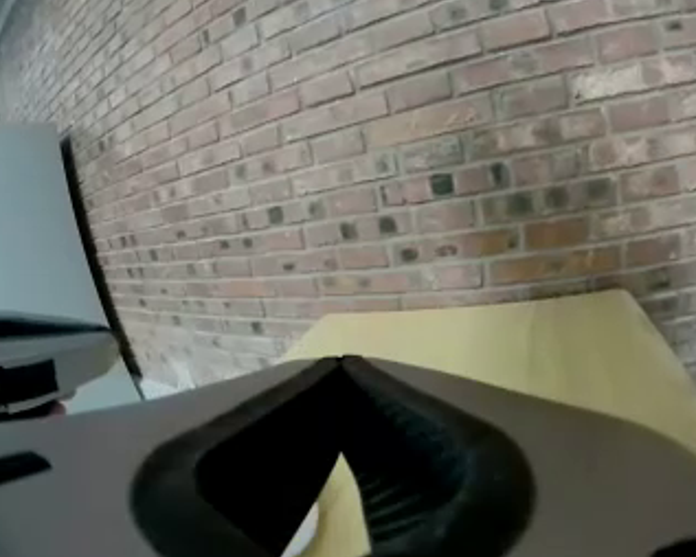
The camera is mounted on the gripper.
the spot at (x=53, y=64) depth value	942 mm.
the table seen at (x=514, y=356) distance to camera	463 mm.
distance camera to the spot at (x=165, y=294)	1053 mm.
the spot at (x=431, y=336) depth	583 mm.
